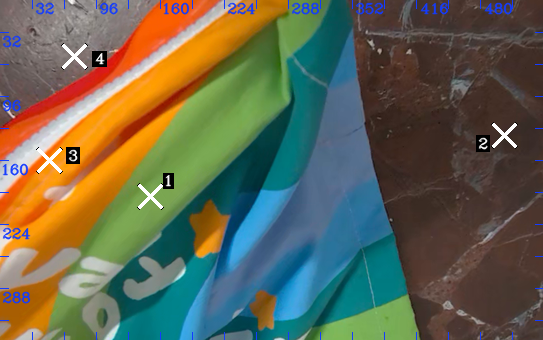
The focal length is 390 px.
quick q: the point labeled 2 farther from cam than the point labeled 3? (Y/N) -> Y
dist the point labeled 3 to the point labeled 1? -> about 32mm
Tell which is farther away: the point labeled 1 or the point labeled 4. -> the point labeled 4
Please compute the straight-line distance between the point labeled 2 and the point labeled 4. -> about 244mm
